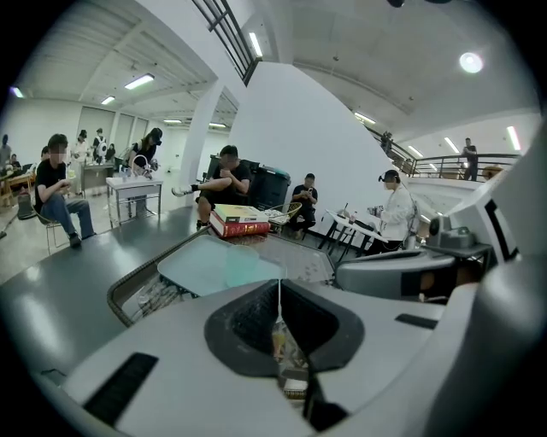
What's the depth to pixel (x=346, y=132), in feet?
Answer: 7.2 feet
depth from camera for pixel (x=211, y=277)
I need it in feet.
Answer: 1.0 feet
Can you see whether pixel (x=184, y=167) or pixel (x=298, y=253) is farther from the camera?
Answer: pixel (x=184, y=167)
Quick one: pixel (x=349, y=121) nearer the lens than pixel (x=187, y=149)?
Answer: no
